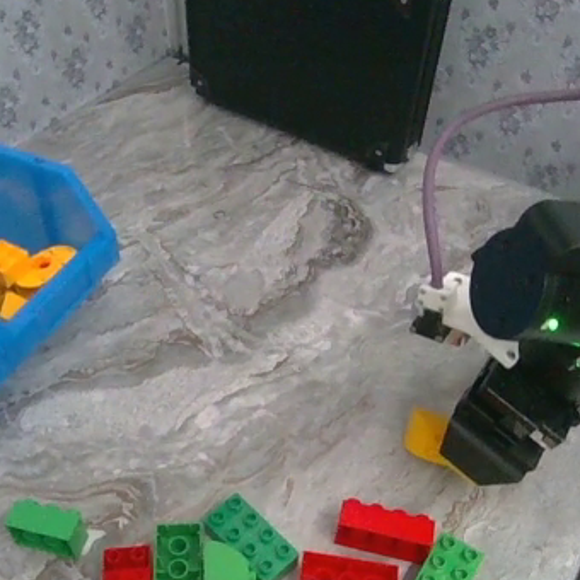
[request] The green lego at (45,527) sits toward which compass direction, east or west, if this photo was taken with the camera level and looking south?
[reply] east
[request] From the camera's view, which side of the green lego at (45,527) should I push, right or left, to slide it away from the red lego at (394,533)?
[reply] right
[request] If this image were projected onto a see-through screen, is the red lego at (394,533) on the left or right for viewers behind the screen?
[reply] left
